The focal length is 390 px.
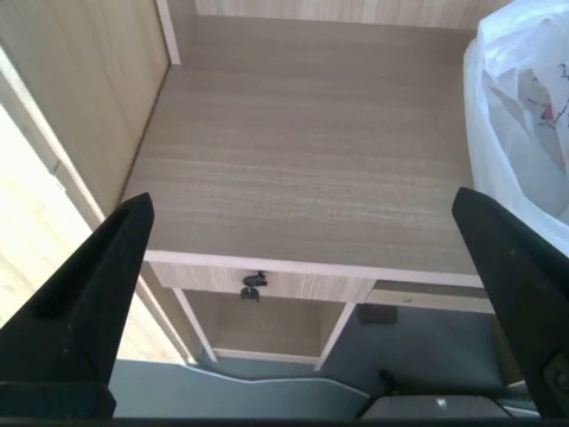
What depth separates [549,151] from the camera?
0.523 meters

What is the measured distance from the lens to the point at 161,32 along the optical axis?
0.555 metres

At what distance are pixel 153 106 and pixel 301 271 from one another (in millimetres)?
315

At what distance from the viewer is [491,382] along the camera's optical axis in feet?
3.429

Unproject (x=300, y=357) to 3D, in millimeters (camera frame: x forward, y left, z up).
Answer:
(952, -37, -347)

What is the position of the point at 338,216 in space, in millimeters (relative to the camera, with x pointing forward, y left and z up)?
(461, -61, -4)

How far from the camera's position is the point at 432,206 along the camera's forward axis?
0.477 metres

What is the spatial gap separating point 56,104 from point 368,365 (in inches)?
38.13

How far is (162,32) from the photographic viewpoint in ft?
1.832

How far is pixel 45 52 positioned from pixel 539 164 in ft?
1.741

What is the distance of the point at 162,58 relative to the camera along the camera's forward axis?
1.874 feet

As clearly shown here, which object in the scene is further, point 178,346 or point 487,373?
point 487,373

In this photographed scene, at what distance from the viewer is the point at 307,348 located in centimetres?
94.8

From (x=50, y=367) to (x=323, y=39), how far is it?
0.674m

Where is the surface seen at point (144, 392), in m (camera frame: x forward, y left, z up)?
(0.981, 0.358, -0.454)

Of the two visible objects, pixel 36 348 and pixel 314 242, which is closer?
pixel 36 348

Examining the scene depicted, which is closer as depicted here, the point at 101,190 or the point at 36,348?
the point at 36,348

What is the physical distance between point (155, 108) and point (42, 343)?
51.9 centimetres

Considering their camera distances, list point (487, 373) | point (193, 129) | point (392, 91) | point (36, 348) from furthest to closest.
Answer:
point (487, 373)
point (392, 91)
point (193, 129)
point (36, 348)

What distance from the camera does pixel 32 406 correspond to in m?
0.063

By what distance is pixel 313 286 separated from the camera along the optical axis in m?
0.515

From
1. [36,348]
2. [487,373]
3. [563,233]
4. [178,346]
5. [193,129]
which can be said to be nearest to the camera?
[36,348]

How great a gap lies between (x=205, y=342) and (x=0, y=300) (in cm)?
39.6
